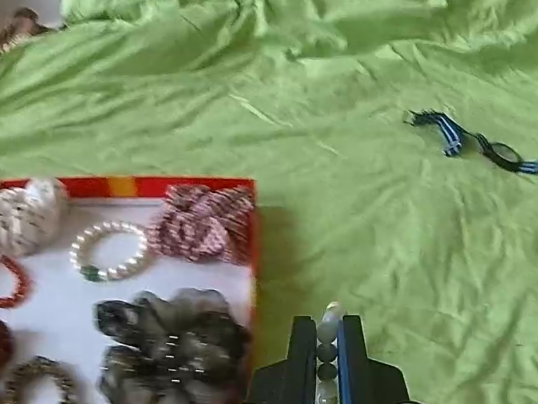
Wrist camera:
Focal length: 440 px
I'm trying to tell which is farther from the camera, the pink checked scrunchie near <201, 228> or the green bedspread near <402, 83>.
The green bedspread
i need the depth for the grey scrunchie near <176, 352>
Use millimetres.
217 millimetres
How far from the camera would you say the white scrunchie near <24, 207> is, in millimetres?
296 millimetres
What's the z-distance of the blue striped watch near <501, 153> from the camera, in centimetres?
46.8 centimetres
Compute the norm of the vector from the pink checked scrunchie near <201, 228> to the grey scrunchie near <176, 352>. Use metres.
0.117 metres
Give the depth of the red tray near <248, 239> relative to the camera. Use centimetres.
32.8 centimetres
